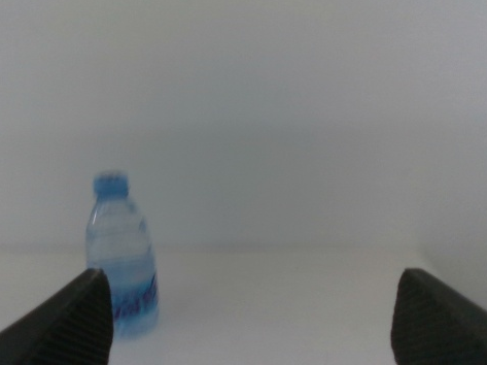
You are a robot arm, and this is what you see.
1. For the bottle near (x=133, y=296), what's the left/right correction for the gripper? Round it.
Looks like 10 cm left.
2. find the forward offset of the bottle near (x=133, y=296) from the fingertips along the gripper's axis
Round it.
Close to 28 cm.
